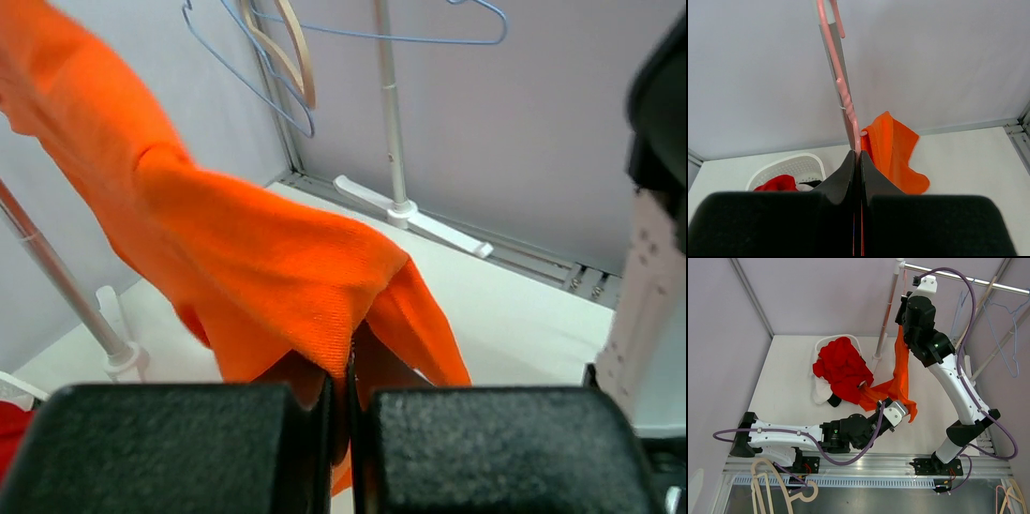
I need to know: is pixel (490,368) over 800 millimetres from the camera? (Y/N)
N
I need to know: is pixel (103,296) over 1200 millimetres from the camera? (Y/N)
N
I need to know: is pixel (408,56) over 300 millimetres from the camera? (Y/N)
Y
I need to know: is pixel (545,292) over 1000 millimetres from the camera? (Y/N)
N
